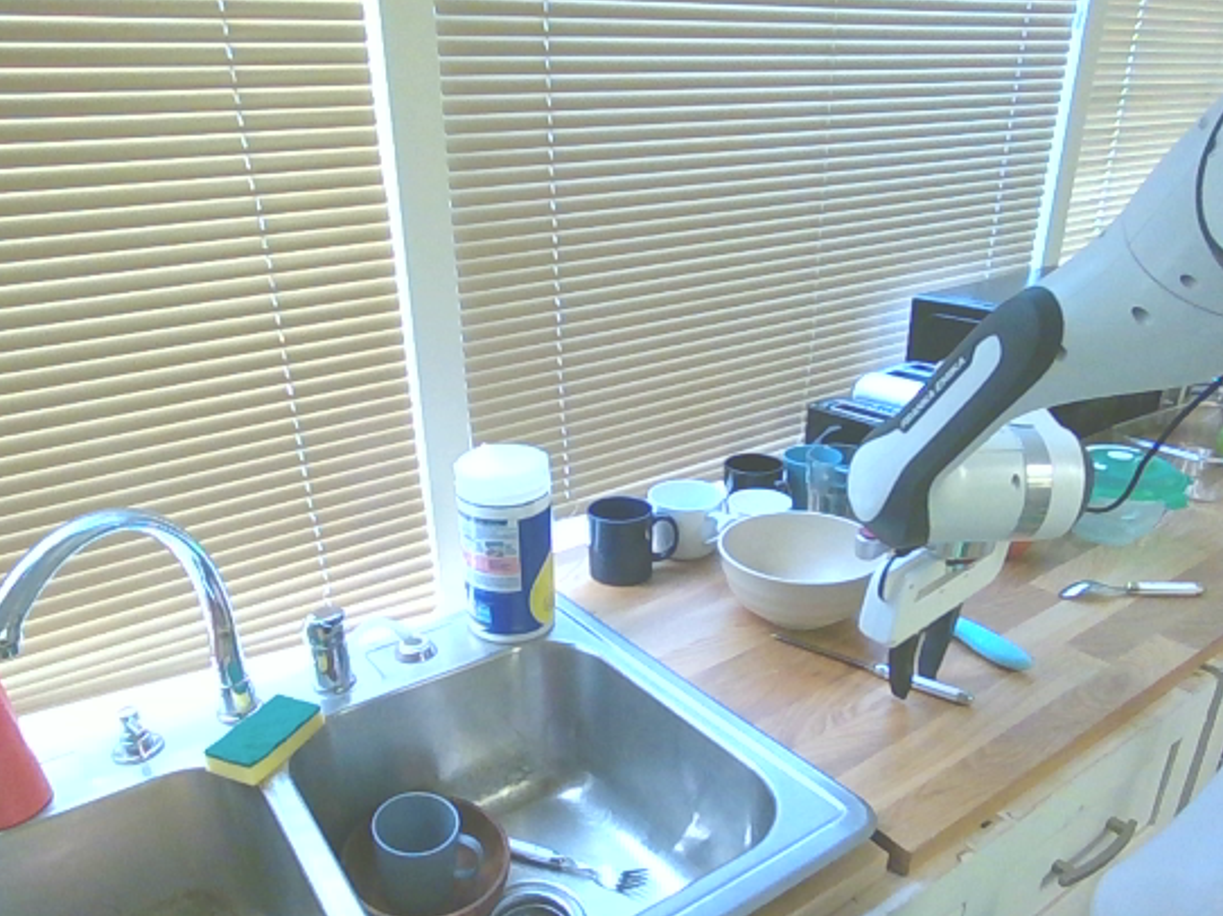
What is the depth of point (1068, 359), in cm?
52.6
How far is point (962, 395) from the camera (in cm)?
59.1
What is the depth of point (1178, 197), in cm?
45.2
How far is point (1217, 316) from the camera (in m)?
0.47
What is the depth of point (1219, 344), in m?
0.48
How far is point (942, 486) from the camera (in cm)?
65.6
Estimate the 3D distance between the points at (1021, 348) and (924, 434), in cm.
10.3
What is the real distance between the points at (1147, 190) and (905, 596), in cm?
39.7
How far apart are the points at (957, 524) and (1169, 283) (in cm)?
24.5
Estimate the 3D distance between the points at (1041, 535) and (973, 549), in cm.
10.2
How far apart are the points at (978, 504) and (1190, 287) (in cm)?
23.4
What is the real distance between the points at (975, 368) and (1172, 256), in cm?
12.9
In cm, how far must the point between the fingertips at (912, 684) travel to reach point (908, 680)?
4.8
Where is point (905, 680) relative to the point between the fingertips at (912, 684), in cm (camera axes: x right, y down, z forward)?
-2.6, -1.3, -4.4
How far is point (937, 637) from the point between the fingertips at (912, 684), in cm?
5.5
